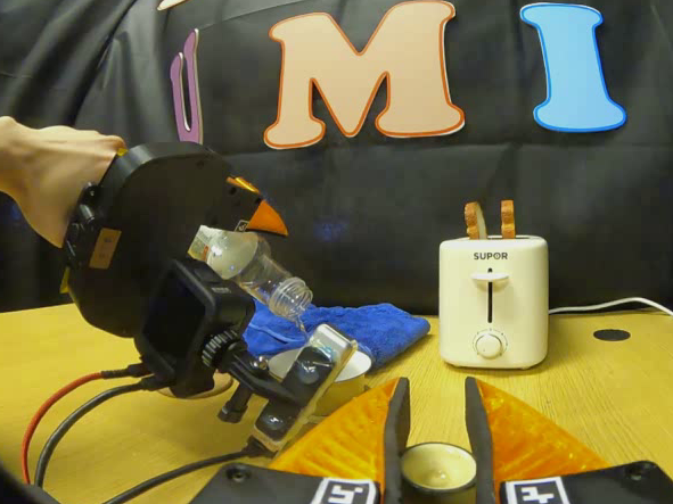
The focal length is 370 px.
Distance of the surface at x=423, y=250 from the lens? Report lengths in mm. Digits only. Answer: 625
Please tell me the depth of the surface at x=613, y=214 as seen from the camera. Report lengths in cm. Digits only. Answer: 45.9
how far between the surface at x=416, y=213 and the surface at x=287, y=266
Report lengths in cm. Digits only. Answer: 29.8
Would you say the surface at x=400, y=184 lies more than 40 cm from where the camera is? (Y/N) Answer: Y.
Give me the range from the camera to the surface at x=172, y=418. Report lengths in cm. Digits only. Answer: 29.6
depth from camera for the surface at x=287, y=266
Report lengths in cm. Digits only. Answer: 74.9
